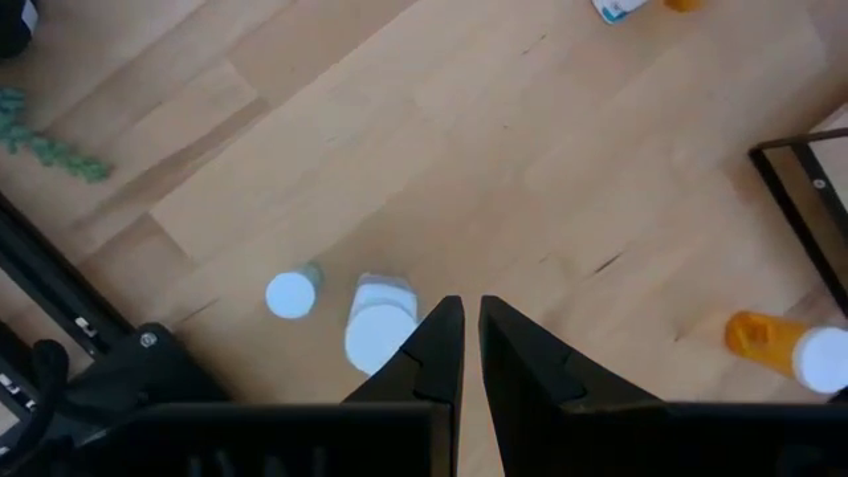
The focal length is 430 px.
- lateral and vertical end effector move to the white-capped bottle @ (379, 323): Left 0.04 meters; down 0.06 meters
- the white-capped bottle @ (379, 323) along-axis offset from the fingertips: 0.10 meters
